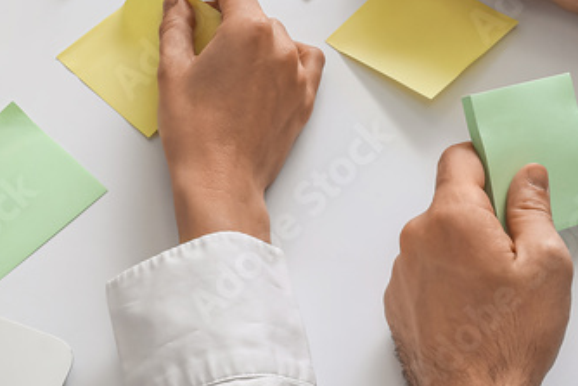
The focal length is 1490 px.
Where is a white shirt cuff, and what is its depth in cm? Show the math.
Location: (206, 321)
Endpoints: (118, 341), (295, 300)
Apparent size = √((295 - 118)² + (341 - 300)²) = 182 px
Physical size ≈ 8.0 cm
Depth = focal length · physical size / apparent size = 1490 · 8.0 / 182 = 65.5 cm
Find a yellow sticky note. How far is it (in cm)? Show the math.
Location: (419, 30)
Endpoints: (327, 37), (513, 25)
Apparent size = √((513 - 327)² + (37 - 25)²) = 186 px
Physical size ≈ 9.6 cm
Depth = focal length · physical size / apparent size = 1490 · 9.6 / 186 = 76.9 cm
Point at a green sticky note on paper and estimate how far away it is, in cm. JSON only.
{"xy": [4, 193], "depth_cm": 71.1}
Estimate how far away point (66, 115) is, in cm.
73.5
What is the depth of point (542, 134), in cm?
72.4
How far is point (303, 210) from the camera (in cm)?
71.6
